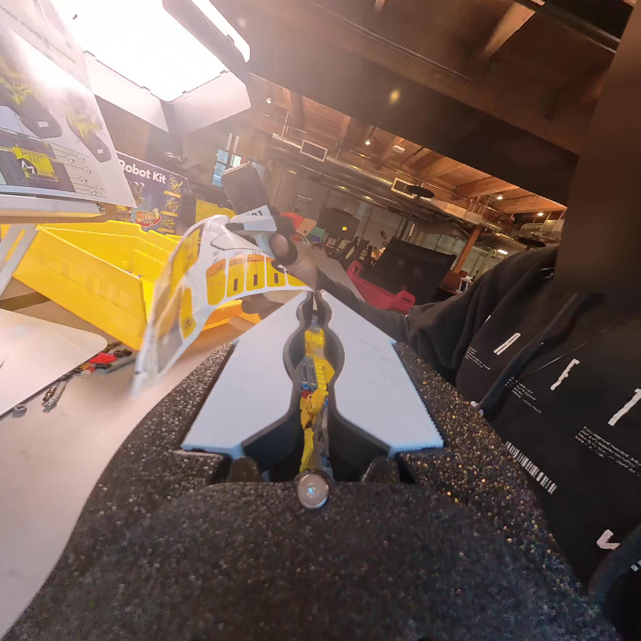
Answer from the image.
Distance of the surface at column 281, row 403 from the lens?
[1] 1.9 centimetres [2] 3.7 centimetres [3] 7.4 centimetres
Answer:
[3]
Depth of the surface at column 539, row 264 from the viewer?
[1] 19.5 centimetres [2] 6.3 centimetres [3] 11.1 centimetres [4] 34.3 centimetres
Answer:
[4]
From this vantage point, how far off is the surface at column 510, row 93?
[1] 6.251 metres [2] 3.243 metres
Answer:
[2]
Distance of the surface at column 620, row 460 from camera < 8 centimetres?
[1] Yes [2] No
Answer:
[2]
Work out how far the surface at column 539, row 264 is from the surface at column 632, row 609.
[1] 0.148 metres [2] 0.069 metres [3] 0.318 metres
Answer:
[3]
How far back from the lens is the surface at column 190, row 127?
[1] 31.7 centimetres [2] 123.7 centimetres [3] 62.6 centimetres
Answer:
[3]
